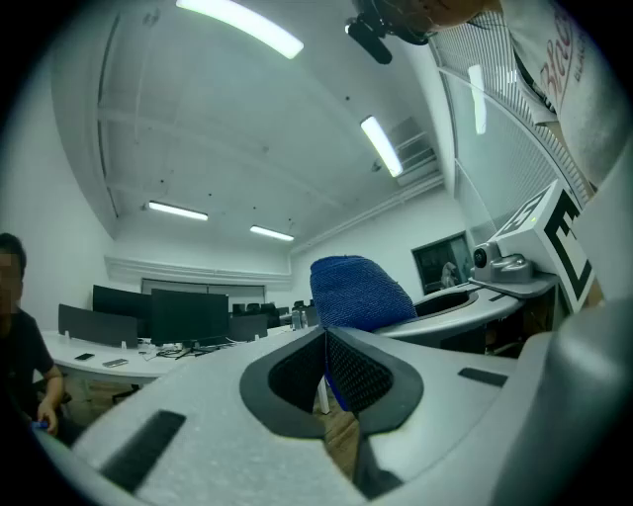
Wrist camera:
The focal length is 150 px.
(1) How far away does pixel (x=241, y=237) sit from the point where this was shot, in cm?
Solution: 401.4 cm
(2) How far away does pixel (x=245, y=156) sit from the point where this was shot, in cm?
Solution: 200.1 cm
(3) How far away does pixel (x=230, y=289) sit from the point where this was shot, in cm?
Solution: 387.4 cm
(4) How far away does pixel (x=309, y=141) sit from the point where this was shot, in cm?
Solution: 211.3 cm
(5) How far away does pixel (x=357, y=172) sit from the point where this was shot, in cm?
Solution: 282.8 cm
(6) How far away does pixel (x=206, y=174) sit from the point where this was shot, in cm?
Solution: 219.9 cm
